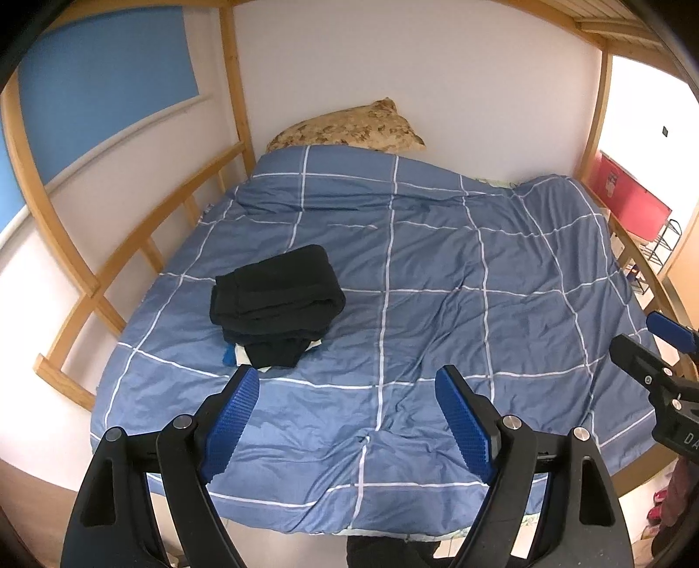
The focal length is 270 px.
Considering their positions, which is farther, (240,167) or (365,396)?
(240,167)

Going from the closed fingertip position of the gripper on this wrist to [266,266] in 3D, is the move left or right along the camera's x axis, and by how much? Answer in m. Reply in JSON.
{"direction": "left", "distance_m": 0.168}

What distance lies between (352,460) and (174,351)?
517 millimetres

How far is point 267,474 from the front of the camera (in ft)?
1.331

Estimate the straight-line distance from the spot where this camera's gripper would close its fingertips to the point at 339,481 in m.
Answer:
0.411

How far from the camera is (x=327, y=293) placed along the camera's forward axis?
0.499m

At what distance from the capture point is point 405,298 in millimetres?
719

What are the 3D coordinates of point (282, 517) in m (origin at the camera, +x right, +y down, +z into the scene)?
(-0.114, 0.394, 0.350)

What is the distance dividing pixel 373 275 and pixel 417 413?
1.281 ft

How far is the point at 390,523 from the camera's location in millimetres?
351

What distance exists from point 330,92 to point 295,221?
2.363 ft

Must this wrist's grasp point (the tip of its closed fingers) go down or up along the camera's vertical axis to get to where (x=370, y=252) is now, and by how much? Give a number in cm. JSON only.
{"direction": "up", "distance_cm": 16.5}

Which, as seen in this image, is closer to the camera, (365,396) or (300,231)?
(365,396)

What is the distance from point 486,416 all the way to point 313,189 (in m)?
0.955

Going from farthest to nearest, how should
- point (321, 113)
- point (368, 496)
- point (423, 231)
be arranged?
point (321, 113), point (423, 231), point (368, 496)

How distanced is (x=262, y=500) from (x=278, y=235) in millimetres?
763

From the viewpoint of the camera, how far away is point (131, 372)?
52.5 centimetres

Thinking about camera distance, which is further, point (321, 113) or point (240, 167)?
point (240, 167)

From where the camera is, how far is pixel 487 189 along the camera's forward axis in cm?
104.8

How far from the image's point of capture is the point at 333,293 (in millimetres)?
501

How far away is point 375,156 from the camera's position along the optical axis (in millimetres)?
889

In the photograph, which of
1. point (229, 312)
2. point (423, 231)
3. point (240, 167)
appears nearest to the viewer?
point (229, 312)

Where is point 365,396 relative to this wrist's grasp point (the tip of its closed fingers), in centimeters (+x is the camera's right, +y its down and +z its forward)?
(4.0, 17.9, 41.7)

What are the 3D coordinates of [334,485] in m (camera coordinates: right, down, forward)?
(-0.022, 0.344, 0.401)

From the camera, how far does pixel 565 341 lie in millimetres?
573

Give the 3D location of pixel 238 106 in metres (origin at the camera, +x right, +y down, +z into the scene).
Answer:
(-0.559, -0.983, 1.058)

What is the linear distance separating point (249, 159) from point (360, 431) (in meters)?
1.424
